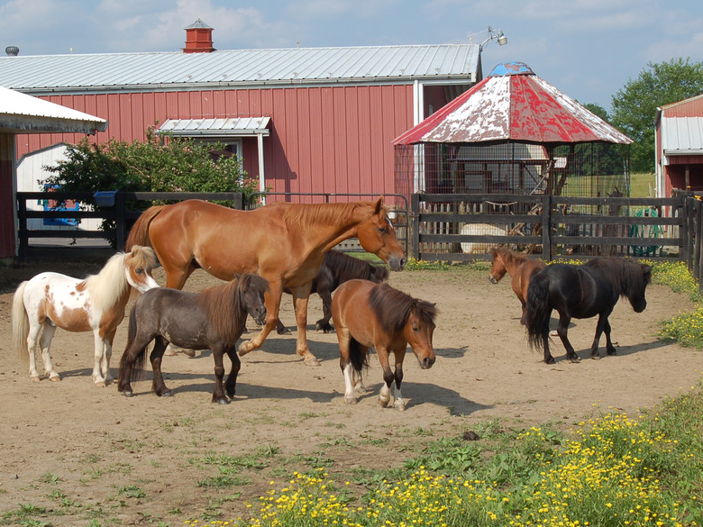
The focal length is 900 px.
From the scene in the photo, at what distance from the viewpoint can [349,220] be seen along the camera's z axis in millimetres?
9338

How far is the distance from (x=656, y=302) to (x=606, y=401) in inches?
234

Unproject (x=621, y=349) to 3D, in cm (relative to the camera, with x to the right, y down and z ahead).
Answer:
(299, 94, 1013)

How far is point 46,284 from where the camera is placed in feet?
26.5

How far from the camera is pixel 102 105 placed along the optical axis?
24.1 m

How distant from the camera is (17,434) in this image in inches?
253

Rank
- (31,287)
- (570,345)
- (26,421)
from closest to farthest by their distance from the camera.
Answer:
(26,421)
(31,287)
(570,345)

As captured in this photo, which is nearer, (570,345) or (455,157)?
(570,345)

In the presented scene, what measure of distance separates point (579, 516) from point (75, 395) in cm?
467

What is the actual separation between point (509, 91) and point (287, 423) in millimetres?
14254

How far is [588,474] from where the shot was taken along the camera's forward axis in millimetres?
4728

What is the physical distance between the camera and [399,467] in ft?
18.8

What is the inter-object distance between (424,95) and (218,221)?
538 inches

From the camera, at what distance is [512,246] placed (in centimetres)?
1827

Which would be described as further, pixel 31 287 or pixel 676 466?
pixel 31 287

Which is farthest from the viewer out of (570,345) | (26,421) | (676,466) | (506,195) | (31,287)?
(506,195)

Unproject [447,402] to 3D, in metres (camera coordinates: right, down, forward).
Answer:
(0.80, 1.16, 7.65)

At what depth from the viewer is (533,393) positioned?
8.01 metres

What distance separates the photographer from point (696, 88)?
80.3 meters

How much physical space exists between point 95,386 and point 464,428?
3.32 metres

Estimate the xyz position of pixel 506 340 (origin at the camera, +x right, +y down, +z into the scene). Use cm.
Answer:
(177, 89, 1044)

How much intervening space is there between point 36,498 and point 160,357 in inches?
107

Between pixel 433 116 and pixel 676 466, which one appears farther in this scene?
pixel 433 116
